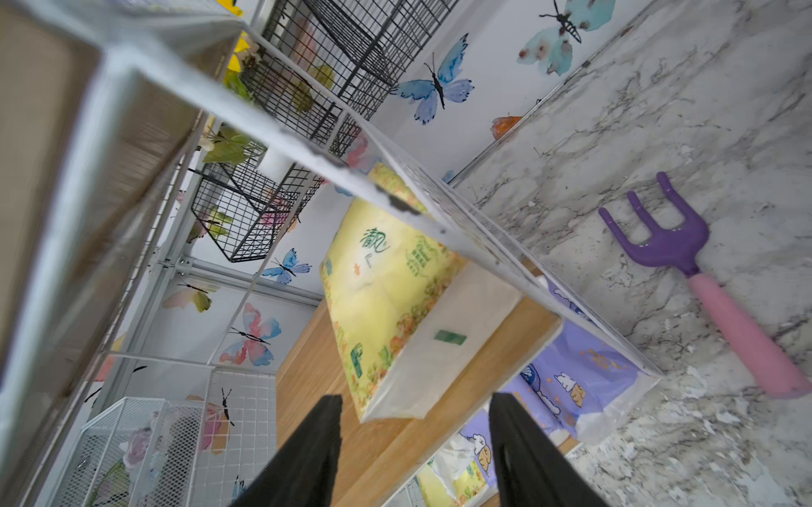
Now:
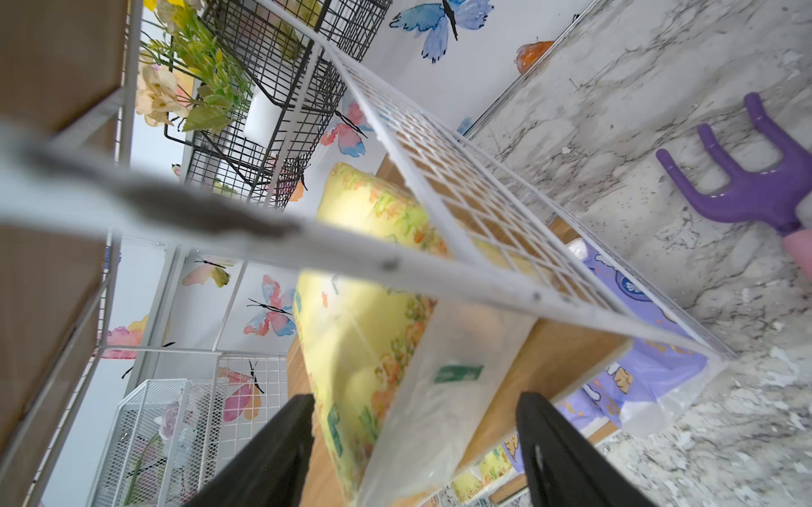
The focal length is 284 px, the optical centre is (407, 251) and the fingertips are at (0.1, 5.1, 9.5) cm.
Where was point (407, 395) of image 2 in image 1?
[416, 343]
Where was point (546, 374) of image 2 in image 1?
[509, 347]
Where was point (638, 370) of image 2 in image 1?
[588, 384]
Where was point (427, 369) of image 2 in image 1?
[432, 329]
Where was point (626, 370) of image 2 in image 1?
[580, 386]
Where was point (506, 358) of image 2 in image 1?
[482, 335]
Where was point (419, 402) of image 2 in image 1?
[422, 350]
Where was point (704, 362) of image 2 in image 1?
[635, 374]
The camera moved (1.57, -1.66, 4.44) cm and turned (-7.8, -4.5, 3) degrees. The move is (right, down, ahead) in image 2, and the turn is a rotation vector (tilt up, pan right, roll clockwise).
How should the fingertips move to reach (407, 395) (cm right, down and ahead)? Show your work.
In image 1: (416, 343)
Lens distortion: small
Without the rotation = (416, 343) rotated by (7.8, 4.5, -3) degrees = (441, 301)
Parallax in y = 301 - 395 = -94 px
Pixels from centre = 301 - 251 = 50 px
Depth = (focal length × move down - pixels from centre × move ahead) / parallax = (284 × (-1.66) - 50 × 4.44) / (-94) = (-471.44 - 222) / (-94) = -693.44 / (-94) = 7.4 cm
Right of the camera ≈ 0.0 cm
Down from the camera ≈ 3.5 cm
From the fingertips = (right, down, depth) - fingertips = (0.0, 3.5, 7.4) - (0.1, 5.1, 9.5) = (-0.1, -1.6, -2.1) cm
Between the fingers? no
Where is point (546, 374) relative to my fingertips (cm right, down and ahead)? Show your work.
In image 1: (509, 347)
Lens distortion: small
Without the rotation = (509, 347) rotated by (7.8, 4.5, -3) degrees = (535, 302)
Parallax in y = 302 - 374 = -72 px
Pixels from centre = 302 - 251 = 51 px
Depth = (focal length × move down - pixels from centre × move ahead) / parallax = (284 × (-1.66) - 51 × 4.44) / (-72) = (-471.44 - 226.44) / (-72) = -697.88 / (-72) = 9.7 cm
Right of the camera ≈ 4.7 cm
Down from the camera ≈ 3.9 cm
From the fingertips = (right, down, depth) - fingertips = (4.7, 3.9, 9.7) - (0.1, 5.1, 9.5) = (4.6, -1.2, 0.2) cm
Between the fingers? maybe
